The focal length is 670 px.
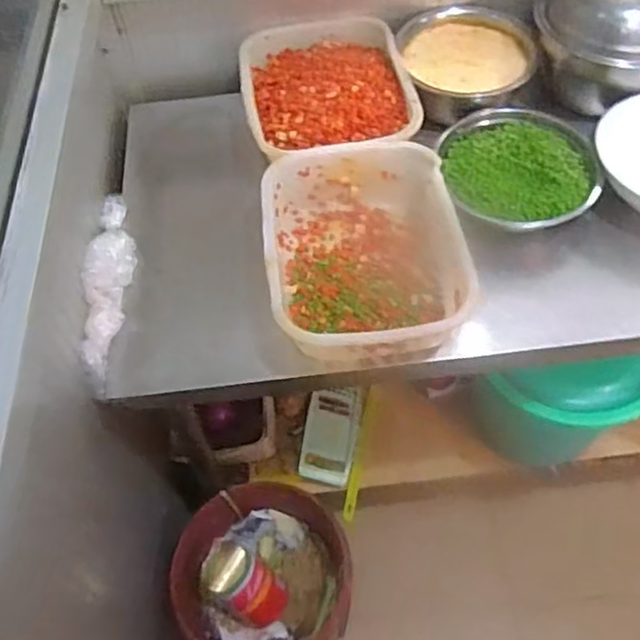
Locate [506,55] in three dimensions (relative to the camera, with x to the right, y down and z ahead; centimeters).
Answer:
(31.3, -44.3, 112.7)

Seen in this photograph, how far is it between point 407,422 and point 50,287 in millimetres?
847

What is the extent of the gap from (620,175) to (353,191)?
1.312 ft

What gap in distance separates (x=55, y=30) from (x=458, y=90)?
0.616m

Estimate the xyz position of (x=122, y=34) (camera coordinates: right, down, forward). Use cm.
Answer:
(-34.1, -49.3, 116.3)

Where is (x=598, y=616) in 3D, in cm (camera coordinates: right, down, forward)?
(60.0, 63.8, 144.8)

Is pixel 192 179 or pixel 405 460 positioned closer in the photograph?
pixel 192 179

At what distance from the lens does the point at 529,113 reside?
42.24 inches

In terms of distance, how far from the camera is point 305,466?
136.3 centimetres

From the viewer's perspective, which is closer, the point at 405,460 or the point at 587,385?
the point at 587,385

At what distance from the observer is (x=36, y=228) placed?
737 millimetres

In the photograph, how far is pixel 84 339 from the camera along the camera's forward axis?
917 millimetres

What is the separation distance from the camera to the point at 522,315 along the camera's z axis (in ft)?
3.050

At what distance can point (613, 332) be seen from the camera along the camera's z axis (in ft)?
2.985

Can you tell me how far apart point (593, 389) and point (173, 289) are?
2.375ft

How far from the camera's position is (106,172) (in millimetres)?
1112

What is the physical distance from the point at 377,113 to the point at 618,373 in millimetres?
590

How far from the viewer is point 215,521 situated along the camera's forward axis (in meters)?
1.268

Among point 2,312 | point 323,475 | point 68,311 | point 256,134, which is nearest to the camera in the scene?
point 2,312

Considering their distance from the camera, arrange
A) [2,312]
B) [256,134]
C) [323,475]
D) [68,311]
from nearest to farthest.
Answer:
[2,312]
[68,311]
[256,134]
[323,475]

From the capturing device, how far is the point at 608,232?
1021 mm

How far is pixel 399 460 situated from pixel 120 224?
2.487 feet

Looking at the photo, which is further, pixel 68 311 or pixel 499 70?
pixel 499 70
